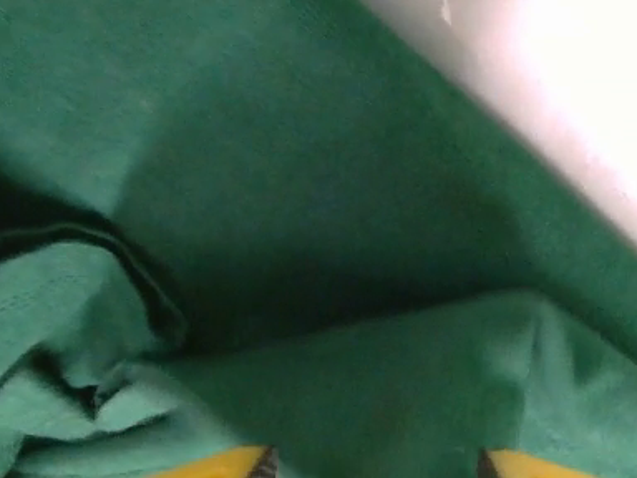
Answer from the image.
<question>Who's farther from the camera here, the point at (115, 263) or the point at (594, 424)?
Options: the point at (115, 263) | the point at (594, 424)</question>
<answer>the point at (115, 263)</answer>
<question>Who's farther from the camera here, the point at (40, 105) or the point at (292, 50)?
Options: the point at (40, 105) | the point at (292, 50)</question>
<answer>the point at (40, 105)</answer>
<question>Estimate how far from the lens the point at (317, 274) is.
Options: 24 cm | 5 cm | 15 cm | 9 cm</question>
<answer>15 cm</answer>
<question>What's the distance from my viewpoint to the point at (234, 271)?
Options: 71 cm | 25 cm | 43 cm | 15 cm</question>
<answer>15 cm</answer>
